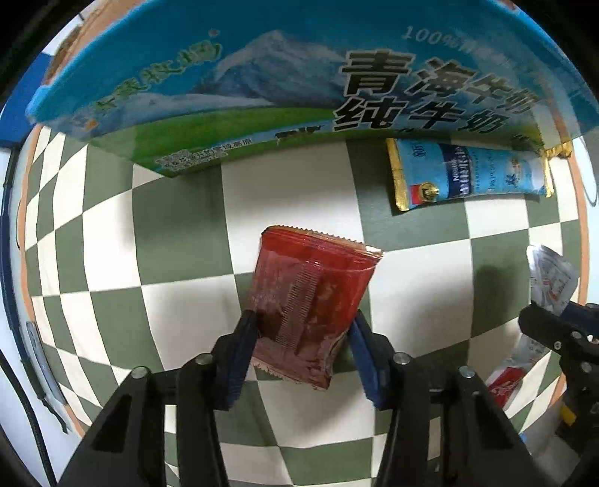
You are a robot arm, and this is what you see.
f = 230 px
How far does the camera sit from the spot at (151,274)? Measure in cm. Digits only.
13.5
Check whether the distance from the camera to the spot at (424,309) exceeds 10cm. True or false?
true
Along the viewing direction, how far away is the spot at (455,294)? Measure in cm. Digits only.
13.3
